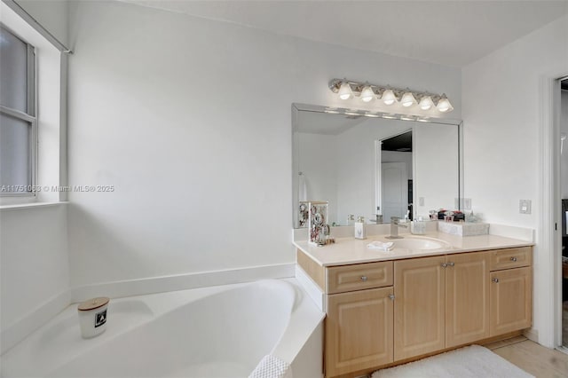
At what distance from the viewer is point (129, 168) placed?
1.54 meters

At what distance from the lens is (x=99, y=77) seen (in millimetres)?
1497

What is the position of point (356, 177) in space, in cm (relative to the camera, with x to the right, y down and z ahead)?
(66, -10, 204)

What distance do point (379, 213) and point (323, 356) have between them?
1.28m

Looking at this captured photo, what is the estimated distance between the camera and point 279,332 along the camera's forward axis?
1491mm

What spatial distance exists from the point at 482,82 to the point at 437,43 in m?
0.67

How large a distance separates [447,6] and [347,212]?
1.65m

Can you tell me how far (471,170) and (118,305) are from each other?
10.6ft

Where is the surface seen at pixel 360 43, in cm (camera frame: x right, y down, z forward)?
(68, -128, 196)

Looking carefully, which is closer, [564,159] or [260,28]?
[260,28]

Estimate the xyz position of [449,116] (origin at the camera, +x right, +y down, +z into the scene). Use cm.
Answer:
(173, -76, 233)

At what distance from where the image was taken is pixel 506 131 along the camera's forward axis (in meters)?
2.00

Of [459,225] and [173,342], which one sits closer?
[173,342]

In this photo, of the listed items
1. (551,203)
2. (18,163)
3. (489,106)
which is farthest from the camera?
(489,106)

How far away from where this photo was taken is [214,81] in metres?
1.70

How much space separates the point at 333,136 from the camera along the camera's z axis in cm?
197

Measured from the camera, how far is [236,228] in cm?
175

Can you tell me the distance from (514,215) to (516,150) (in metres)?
0.56

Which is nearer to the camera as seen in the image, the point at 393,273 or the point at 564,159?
the point at 393,273

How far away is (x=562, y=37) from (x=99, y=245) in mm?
3645

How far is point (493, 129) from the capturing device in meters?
2.10

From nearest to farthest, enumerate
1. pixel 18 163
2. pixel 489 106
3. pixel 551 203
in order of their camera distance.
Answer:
pixel 18 163 → pixel 551 203 → pixel 489 106

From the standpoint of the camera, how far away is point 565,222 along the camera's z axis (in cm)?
226
